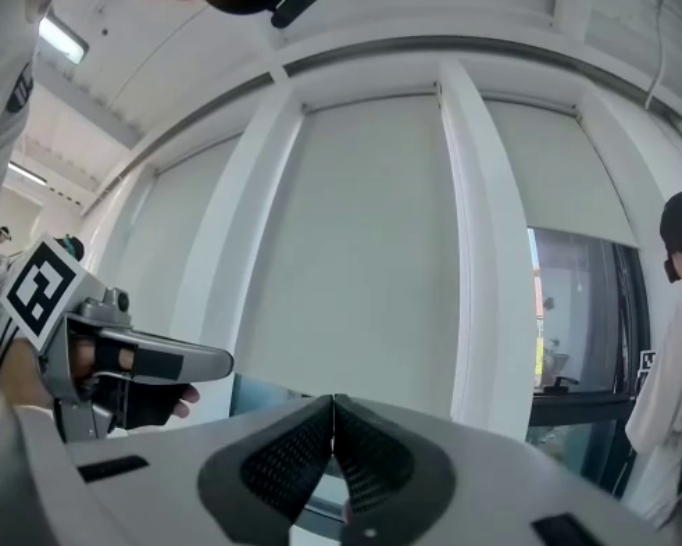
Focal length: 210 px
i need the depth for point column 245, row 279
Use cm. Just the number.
74.4
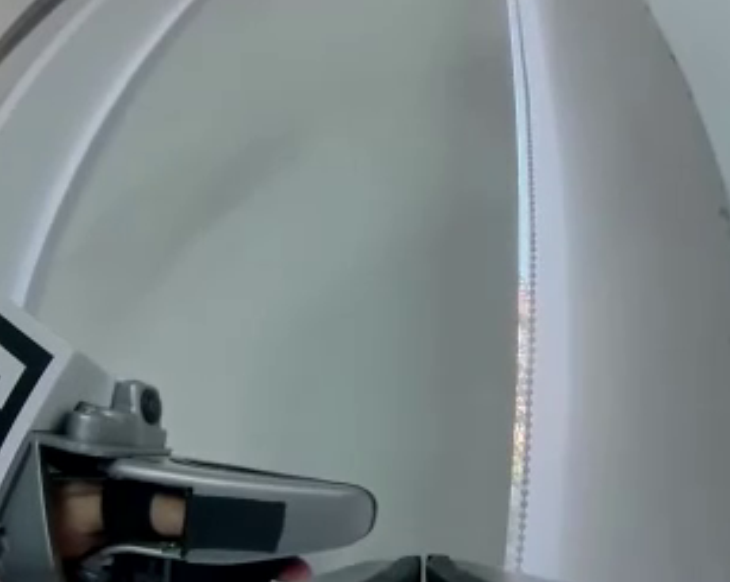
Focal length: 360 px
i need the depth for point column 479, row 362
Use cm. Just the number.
25.4
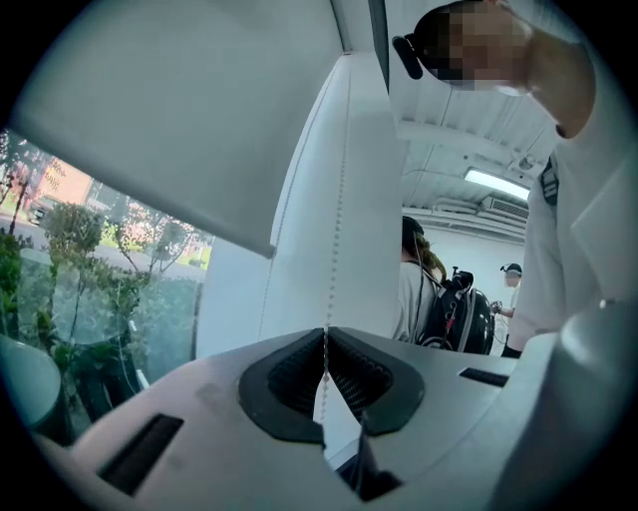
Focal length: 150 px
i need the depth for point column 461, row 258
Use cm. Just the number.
206.9
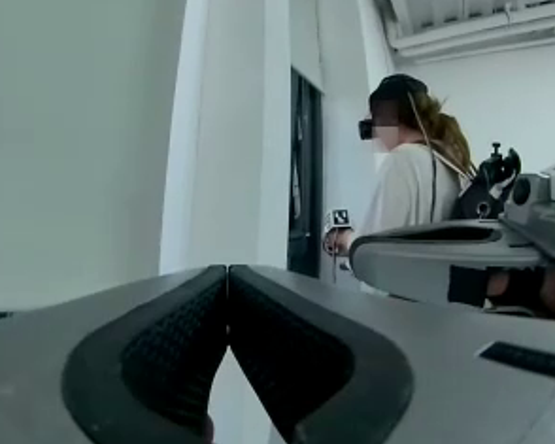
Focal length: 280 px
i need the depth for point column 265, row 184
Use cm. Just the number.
42.5
